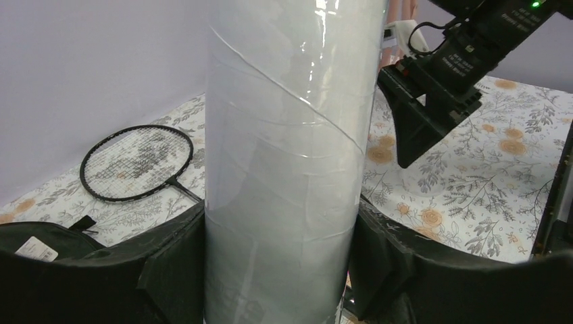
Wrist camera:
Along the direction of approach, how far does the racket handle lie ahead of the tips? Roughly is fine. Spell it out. Two hundred eighteen millimetres.
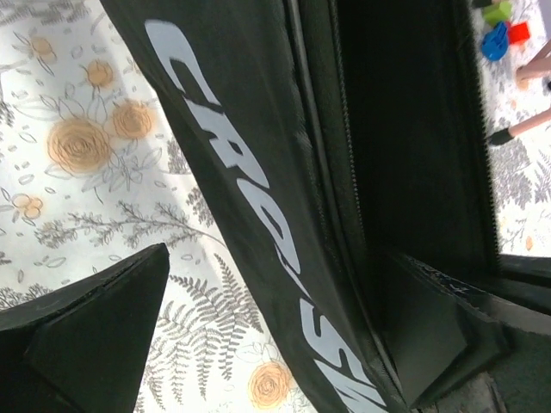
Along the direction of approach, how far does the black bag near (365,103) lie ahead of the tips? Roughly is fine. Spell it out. Eighteen millimetres.
